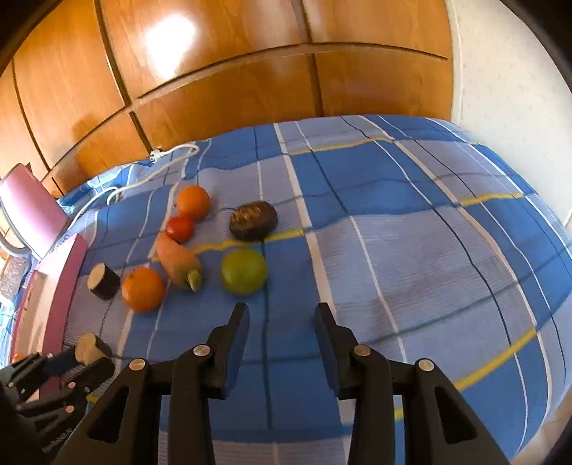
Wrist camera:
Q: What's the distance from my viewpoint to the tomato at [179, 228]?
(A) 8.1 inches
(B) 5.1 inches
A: (A)
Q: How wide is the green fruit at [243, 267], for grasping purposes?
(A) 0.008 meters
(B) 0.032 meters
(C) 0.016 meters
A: (B)
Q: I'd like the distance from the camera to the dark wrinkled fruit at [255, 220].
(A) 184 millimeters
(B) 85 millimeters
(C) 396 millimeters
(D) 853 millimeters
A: (A)
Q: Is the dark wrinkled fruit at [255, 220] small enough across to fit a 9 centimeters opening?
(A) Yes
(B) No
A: (A)
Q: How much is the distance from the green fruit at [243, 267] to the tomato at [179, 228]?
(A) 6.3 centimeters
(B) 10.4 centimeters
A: (B)
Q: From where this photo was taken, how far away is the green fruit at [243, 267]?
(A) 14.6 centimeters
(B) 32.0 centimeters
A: (A)
